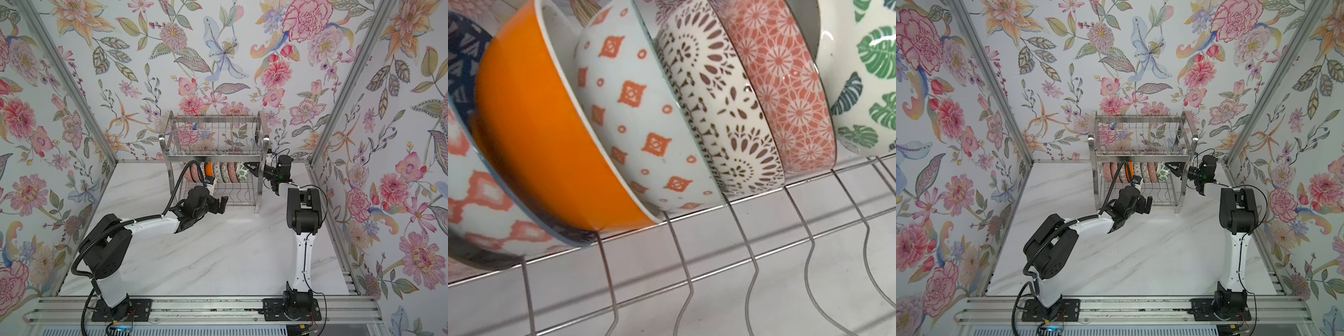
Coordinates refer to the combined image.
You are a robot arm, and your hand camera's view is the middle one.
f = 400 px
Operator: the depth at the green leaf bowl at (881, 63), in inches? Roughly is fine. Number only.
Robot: 7
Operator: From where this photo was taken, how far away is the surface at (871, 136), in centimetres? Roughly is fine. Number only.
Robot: 20
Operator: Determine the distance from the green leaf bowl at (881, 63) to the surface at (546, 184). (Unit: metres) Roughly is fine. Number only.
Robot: 0.16
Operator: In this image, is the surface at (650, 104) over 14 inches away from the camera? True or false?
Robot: false
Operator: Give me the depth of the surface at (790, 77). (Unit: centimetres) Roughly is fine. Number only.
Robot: 20
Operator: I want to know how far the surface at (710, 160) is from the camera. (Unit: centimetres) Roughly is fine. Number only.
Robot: 22
